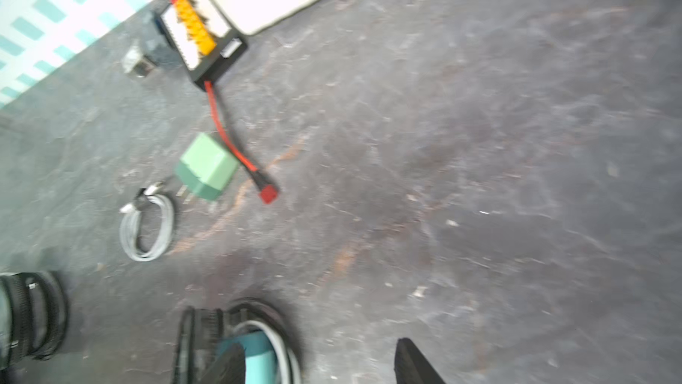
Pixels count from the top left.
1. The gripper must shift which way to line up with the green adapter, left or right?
left
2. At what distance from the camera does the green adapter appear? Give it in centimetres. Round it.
22
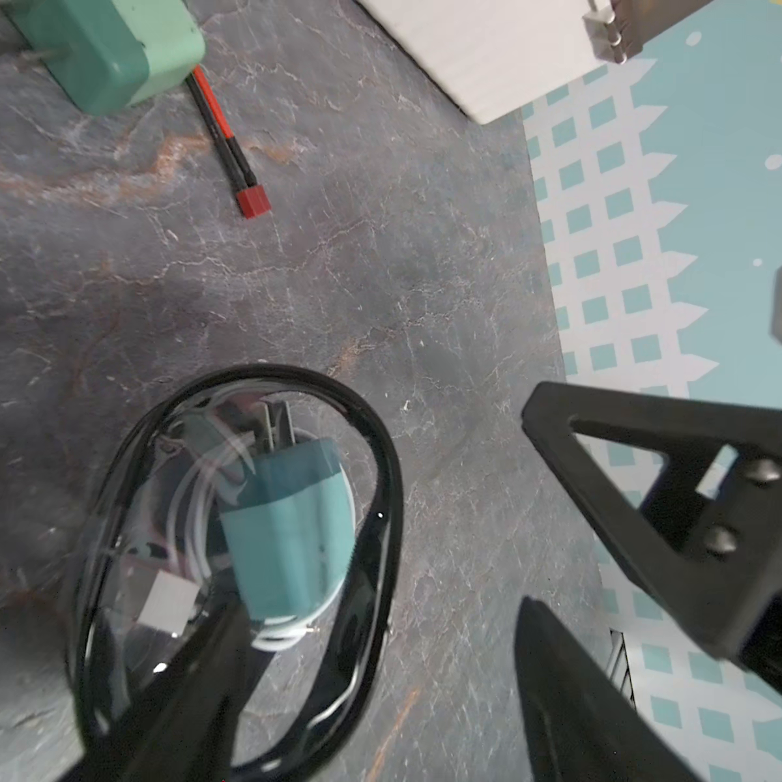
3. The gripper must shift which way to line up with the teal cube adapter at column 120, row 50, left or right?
left
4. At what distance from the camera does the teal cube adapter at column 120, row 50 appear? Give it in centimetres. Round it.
13
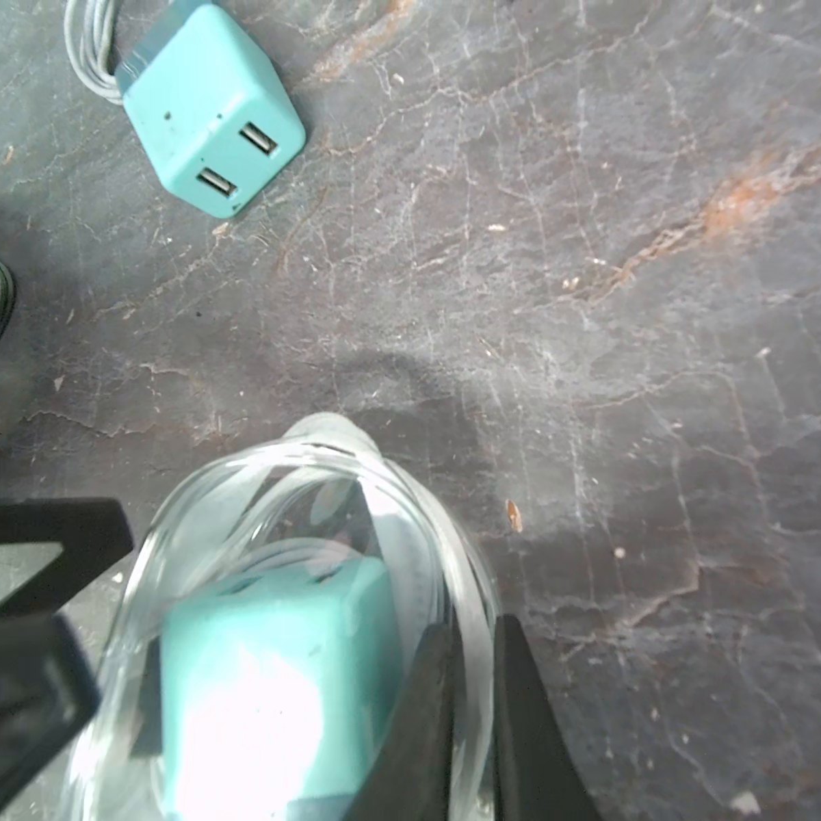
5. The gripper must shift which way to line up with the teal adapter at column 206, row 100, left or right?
left
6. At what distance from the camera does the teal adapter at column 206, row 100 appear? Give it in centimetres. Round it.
13
